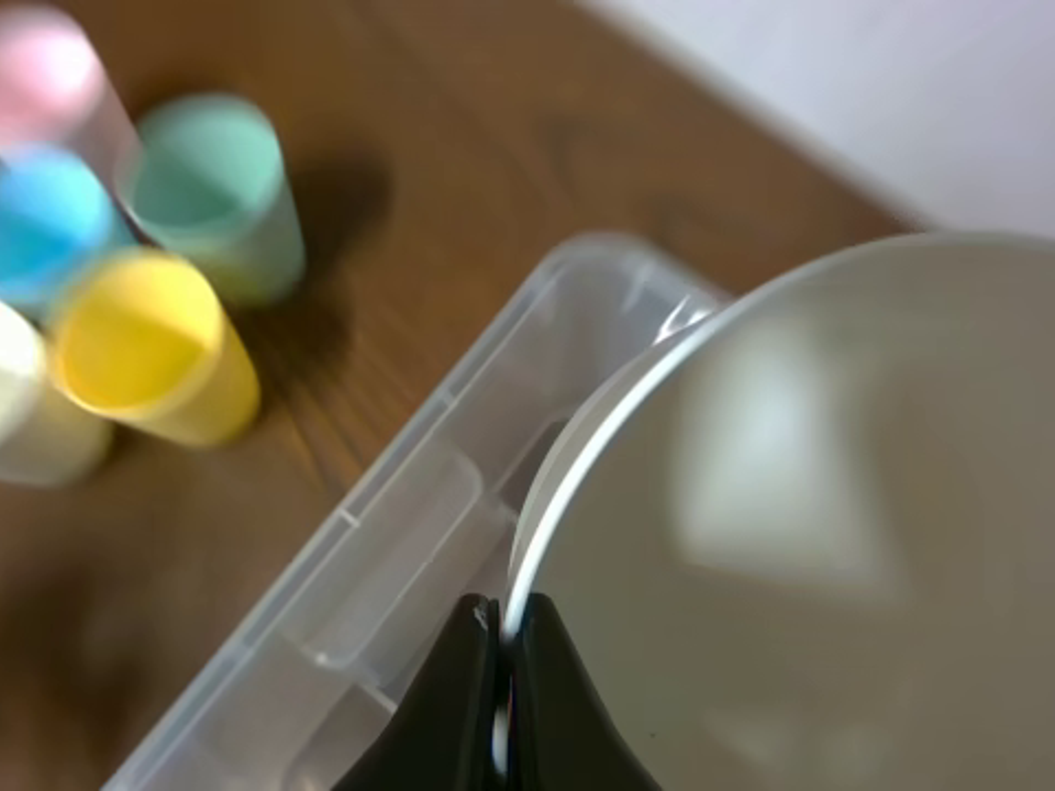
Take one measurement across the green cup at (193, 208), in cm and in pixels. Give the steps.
Physical size ≈ 7.1 cm
Endpoints: (137, 223), (286, 184)
Apparent size = √((286 - 137)² + (223 - 184)²) = 154 px
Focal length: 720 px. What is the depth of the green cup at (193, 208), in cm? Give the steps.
Depth = focal length × physical size / apparent size = 720 × 7.1 / 154 = 33.2 cm
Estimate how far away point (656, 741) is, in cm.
13.5
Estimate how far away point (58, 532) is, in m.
0.361
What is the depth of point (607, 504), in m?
0.135
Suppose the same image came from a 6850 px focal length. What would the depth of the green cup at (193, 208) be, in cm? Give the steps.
Depth = focal length × physical size / apparent size = 6850 × 7.1 / 154 = 315.8 cm
